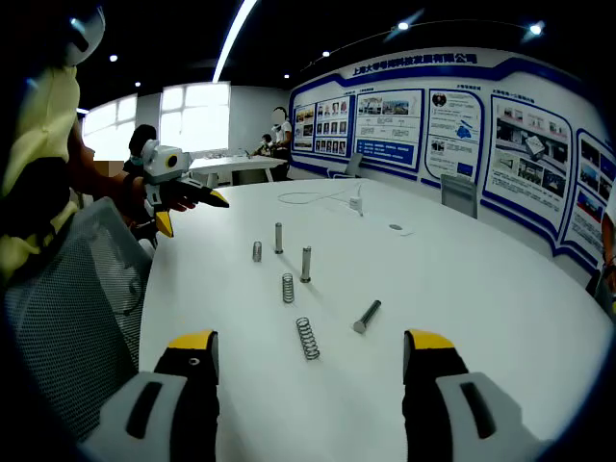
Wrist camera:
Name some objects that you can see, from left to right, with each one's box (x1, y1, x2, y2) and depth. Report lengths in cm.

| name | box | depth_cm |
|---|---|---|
| white desk | [190, 156, 286, 188] | 200.2 |
| metal pin | [252, 242, 262, 262] | 37.3 |
| metal spring | [282, 273, 295, 303] | 27.7 |
| information poster | [293, 104, 315, 151] | 391.3 |
| metal spring | [295, 317, 320, 360] | 20.1 |
| metal pin | [300, 246, 311, 283] | 28.7 |
| information poster | [315, 96, 350, 157] | 315.9 |
| gray mesh chair | [327, 152, 363, 179] | 275.3 |
| white power adapter | [349, 196, 363, 217] | 63.5 |
| metal pin | [353, 300, 381, 333] | 21.8 |
| information poster | [354, 90, 423, 170] | 227.7 |
| information poster | [424, 90, 483, 181] | 146.6 |
| gray mesh chair | [441, 174, 477, 218] | 120.9 |

